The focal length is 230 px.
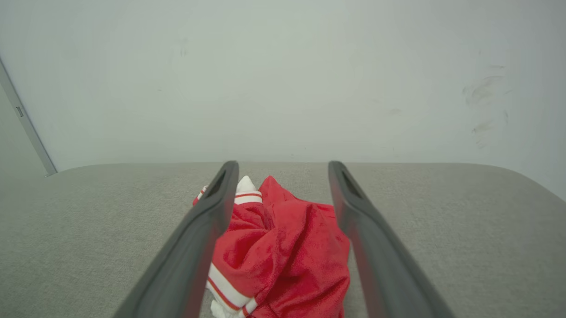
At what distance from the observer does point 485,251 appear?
0.820 ft

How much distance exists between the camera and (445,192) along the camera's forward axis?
354 mm

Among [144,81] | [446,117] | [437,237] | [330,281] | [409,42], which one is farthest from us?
[144,81]

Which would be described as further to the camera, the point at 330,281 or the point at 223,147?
the point at 223,147

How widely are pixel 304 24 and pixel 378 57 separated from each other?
19.2cm

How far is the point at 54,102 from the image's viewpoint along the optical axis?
0.758 meters

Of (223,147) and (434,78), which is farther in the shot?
(223,147)

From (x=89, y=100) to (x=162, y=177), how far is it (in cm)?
52.1

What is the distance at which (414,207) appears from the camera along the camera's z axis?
0.325 metres

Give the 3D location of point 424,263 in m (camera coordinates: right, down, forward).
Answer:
(0.153, 0.113, 0.242)

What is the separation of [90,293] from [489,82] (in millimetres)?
812

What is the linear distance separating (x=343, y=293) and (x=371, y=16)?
1.824 ft

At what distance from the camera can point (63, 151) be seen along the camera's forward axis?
84.9 centimetres

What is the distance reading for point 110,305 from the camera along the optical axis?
0.748 feet

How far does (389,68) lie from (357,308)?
518mm

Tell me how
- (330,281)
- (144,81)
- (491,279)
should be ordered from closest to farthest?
(330,281) → (491,279) → (144,81)

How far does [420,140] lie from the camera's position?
0.593 meters

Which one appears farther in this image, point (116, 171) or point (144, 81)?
point (144, 81)

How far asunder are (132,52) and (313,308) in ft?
2.539

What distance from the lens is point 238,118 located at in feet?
2.160

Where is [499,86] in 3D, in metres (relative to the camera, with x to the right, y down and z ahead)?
(0.504, -0.170, 0.505)

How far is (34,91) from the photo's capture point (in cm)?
75.3

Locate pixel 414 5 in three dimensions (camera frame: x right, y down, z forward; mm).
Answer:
(286, -335, 474)
